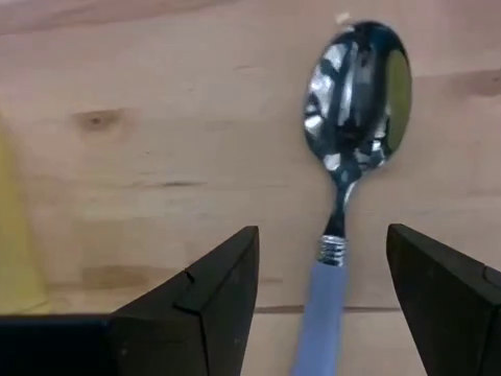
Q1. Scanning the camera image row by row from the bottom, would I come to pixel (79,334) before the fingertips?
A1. yep

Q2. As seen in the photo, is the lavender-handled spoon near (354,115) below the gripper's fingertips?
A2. nope

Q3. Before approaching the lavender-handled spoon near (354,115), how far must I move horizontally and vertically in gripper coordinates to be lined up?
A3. 0.9 cm to the right; 3.8 cm up

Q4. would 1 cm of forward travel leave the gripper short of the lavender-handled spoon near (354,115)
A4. yep

